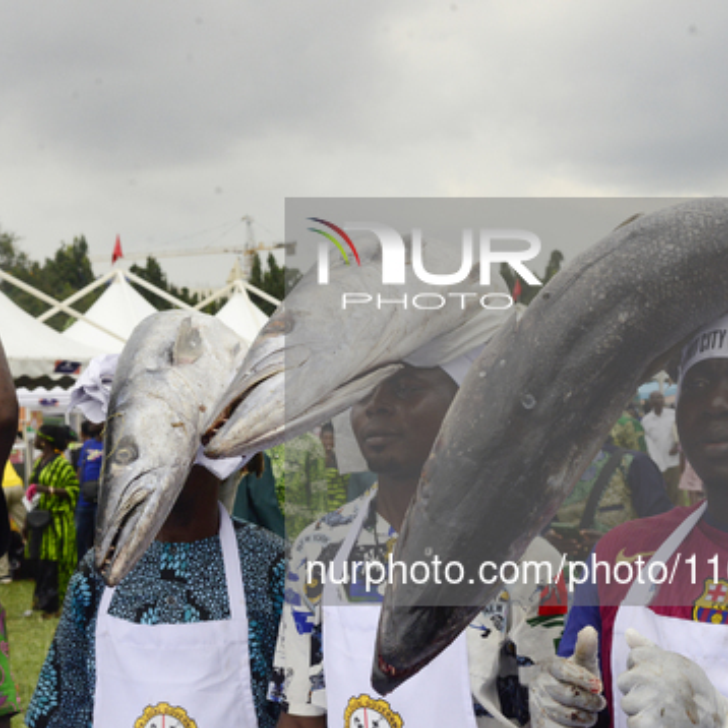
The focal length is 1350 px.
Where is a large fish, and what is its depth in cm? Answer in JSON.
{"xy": [348, 346], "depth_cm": 189.9}
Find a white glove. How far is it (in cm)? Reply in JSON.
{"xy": [674, 700], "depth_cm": 171.7}
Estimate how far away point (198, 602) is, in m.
2.57
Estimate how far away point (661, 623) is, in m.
1.86
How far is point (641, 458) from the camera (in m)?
1.74
